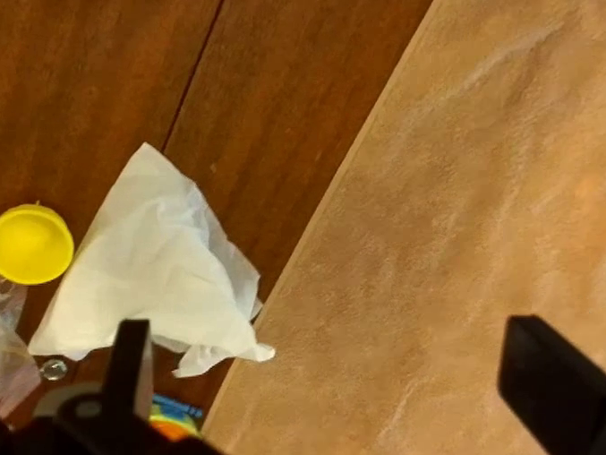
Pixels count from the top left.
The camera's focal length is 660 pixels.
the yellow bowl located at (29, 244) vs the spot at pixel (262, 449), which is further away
The spot at pixel (262, 449)

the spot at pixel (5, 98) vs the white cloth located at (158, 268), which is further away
The white cloth located at (158, 268)

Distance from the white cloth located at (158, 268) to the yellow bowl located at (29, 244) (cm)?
10 centimeters

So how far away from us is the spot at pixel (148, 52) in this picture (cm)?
45 centimeters

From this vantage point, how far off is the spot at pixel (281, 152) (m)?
0.51 meters

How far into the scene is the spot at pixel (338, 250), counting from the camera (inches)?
22 inches

